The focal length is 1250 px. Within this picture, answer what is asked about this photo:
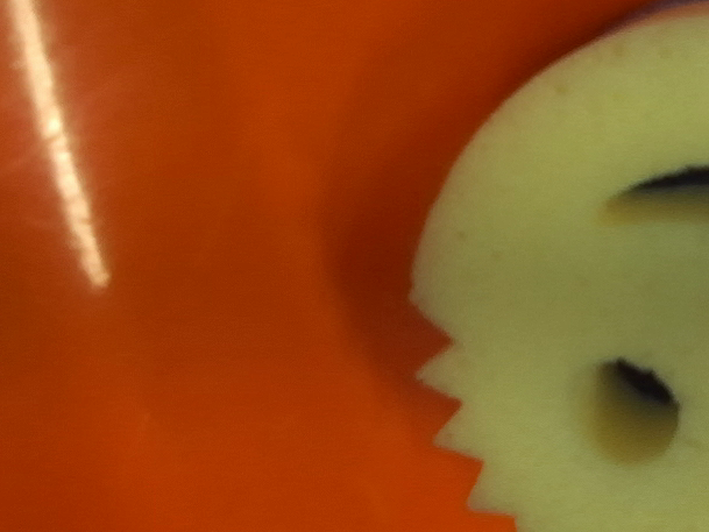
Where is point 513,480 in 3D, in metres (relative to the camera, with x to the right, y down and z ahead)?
(0.023, 0.031, 0.179)

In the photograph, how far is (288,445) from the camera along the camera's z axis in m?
0.236

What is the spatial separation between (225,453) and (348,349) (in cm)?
3.2

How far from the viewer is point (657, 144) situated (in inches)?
5.91

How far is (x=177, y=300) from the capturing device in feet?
0.739

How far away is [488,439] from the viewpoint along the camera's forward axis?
178mm

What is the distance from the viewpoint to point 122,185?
0.712ft

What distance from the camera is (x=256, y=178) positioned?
21.5cm

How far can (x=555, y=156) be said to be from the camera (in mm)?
157

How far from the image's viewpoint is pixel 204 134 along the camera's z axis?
0.697 ft

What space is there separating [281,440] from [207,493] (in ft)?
0.059

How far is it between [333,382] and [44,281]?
0.051 metres

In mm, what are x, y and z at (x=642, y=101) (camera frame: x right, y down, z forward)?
(35, -20, 149)

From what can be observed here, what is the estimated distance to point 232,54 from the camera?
20.7 centimetres

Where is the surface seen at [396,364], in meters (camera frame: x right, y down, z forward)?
(0.008, 0.018, 0.227)

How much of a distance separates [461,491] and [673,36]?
118 mm

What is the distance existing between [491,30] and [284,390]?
0.075 metres
